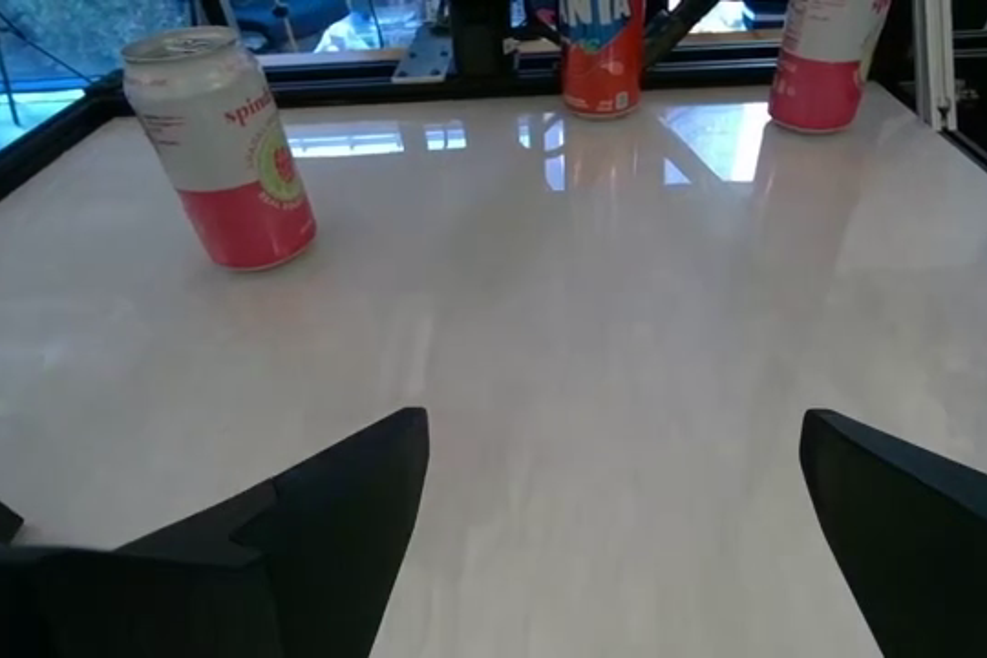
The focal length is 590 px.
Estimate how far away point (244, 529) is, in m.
0.064
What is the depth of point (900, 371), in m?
0.280
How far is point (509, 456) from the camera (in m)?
0.255
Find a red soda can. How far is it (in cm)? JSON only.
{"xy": [602, 46], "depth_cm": 45.9}
